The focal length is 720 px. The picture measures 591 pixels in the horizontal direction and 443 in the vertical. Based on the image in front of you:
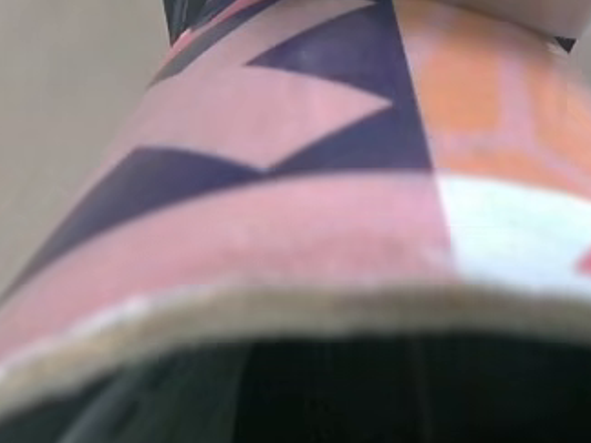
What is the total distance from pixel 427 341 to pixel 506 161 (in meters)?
0.03

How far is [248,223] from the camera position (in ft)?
0.14

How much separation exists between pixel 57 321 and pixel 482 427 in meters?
0.04

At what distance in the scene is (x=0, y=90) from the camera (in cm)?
15.6

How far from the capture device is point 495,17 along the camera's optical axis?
68 mm

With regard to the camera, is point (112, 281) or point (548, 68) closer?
point (112, 281)

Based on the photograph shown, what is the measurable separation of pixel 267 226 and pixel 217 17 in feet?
0.13

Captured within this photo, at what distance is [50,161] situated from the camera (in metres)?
0.16

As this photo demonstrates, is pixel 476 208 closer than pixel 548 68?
Yes

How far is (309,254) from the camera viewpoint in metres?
0.04

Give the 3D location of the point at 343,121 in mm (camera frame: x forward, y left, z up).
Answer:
(51, -3, 7)

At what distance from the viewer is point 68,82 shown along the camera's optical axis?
161 millimetres

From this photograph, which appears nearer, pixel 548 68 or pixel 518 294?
pixel 518 294

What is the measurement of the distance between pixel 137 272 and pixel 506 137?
27 millimetres

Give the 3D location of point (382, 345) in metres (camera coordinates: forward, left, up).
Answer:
(0.069, -0.008, -0.012)

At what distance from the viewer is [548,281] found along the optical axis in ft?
0.13

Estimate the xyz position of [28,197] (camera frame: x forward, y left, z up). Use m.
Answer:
(0.158, 0.058, 0.005)

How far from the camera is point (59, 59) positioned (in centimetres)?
16.0

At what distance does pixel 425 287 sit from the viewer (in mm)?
38
